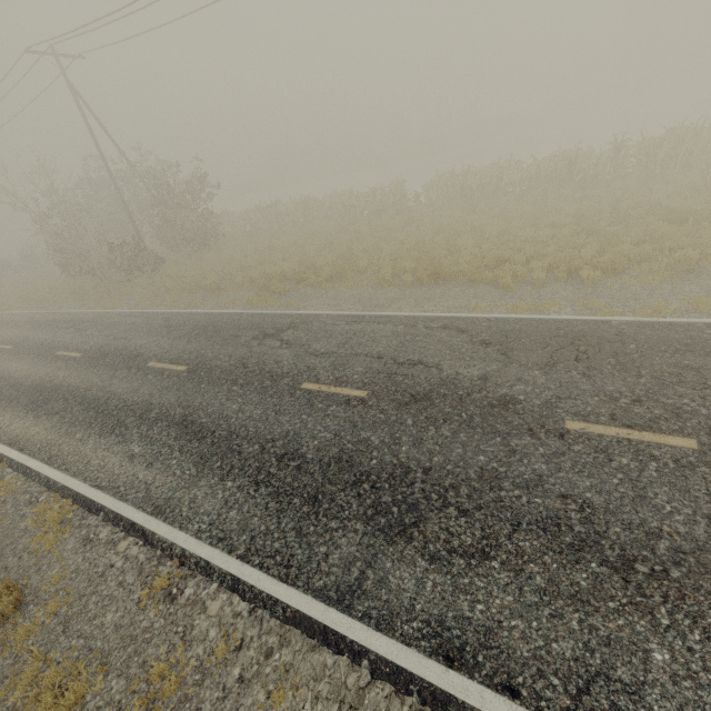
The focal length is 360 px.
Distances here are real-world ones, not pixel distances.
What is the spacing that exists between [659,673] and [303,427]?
538cm

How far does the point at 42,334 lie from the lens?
16109 mm

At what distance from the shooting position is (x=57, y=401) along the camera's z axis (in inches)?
401

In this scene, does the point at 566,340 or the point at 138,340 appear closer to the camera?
the point at 566,340

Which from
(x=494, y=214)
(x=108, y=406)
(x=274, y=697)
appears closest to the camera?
(x=274, y=697)

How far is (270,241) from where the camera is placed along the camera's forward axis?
21031mm

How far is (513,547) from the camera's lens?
13.8 ft

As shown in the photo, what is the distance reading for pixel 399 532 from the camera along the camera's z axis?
4688 mm

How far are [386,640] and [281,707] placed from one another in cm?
122

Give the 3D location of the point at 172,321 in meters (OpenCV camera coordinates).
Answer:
(-7.09, -1.31, 13.79)

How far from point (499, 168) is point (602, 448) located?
19764mm

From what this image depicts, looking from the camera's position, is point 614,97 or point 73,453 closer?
point 73,453

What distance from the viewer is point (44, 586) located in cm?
550

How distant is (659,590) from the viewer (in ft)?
11.7

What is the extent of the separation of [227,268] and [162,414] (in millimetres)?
12625

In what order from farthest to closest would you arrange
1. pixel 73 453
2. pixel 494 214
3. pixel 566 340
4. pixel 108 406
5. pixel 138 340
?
pixel 494 214
pixel 138 340
pixel 108 406
pixel 73 453
pixel 566 340

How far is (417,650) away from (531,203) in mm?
18520

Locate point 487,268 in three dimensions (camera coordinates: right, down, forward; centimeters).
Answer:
(447, -296, 1207)

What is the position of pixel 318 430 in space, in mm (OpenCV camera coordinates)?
(-694, 1399, 6633)

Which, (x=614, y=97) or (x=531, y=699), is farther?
(x=614, y=97)

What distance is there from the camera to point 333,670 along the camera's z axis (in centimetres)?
379
